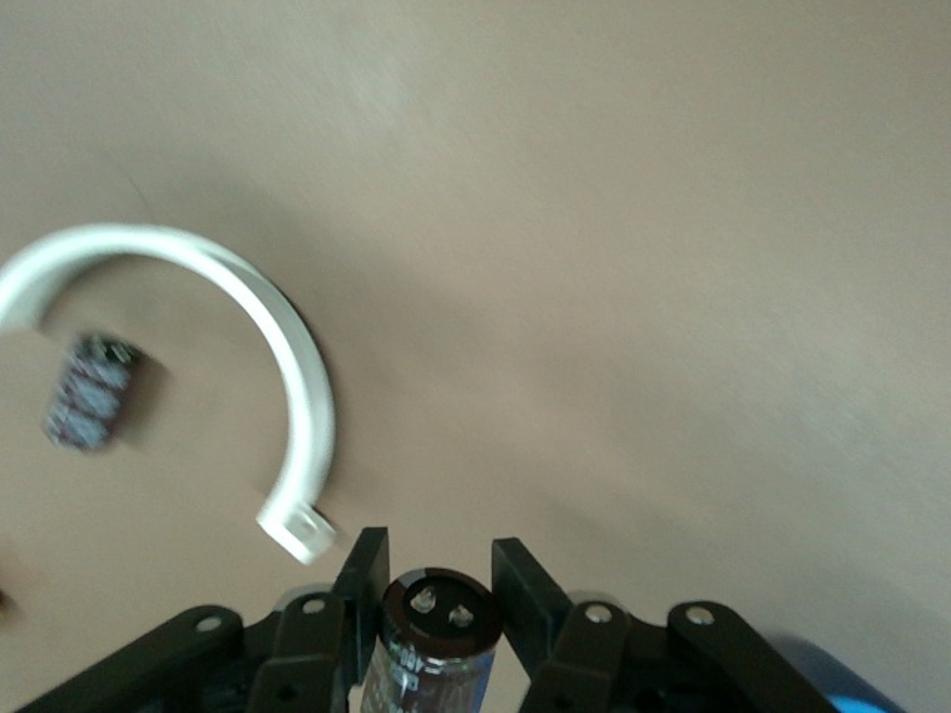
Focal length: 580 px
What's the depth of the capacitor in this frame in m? Depth: 0.123 metres.
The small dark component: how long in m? Maybe 0.052 metres.
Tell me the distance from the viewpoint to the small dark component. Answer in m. Looks like 0.251 metres.
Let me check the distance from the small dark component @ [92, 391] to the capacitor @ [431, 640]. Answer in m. About 0.210 metres, straight-line.
